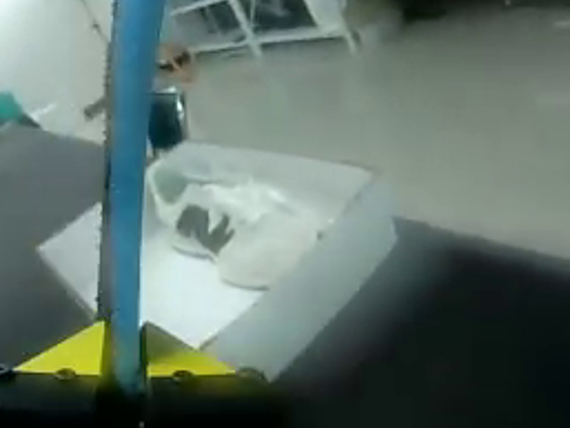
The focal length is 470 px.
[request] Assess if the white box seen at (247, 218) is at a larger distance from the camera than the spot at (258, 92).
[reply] no
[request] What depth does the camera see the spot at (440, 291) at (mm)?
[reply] 443 mm, roughly.
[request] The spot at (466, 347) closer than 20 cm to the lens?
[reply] no
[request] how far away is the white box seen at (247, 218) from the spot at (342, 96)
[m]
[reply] Straight line: 2.488 m.
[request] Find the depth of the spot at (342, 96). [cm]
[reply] That's 287.8 cm.
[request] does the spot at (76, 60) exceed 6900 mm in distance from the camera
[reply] no
